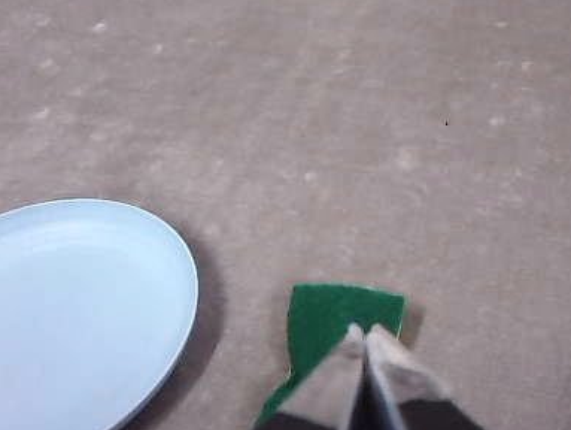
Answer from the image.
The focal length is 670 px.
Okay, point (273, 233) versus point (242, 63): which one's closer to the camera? Point (273, 233) is closer to the camera.
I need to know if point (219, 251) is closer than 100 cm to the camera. Yes
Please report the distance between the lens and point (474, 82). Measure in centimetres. I'd say 56.8 cm.
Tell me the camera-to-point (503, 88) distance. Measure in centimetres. Close to 55.6 cm.
